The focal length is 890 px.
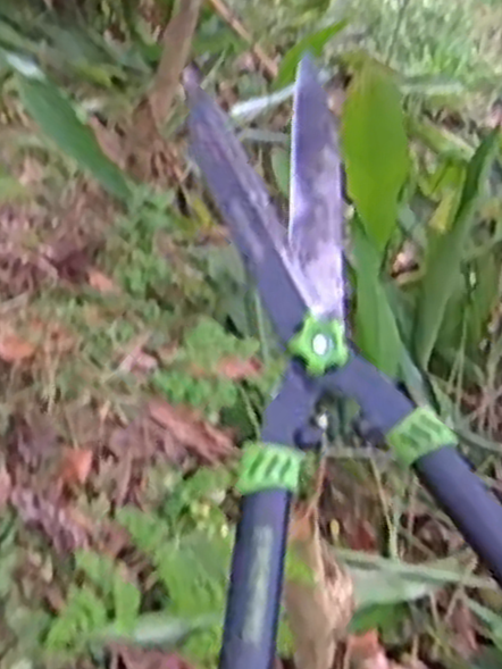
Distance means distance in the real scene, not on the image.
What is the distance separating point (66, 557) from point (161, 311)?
0.605 metres

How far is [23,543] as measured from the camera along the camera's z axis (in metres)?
1.437

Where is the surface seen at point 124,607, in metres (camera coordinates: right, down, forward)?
(-0.198, 0.417, 1.454)

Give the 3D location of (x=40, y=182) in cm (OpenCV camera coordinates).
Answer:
(-56.1, -40.6, 231.8)

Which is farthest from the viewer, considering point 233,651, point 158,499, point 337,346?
point 158,499

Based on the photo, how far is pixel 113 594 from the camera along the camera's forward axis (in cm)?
145.5

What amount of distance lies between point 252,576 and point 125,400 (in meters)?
1.152

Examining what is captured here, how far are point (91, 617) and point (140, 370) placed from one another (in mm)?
460

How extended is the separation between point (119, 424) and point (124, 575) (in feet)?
0.866

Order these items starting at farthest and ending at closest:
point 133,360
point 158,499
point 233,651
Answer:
point 133,360, point 158,499, point 233,651

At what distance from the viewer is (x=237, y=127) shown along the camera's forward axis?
109.25 inches

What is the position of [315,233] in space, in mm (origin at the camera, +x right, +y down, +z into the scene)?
(42, -67, 582)

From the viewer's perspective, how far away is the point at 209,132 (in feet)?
1.914

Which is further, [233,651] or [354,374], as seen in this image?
[354,374]

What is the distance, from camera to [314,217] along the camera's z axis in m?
0.584

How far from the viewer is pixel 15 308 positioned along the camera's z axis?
1.716 metres

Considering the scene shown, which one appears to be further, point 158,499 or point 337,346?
point 158,499

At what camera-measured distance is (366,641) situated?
1425mm

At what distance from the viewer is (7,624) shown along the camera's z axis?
140.7 cm

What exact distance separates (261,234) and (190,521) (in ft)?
3.372

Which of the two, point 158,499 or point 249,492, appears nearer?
point 249,492

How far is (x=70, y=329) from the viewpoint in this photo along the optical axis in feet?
5.708

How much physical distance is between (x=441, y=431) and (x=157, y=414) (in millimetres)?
1134
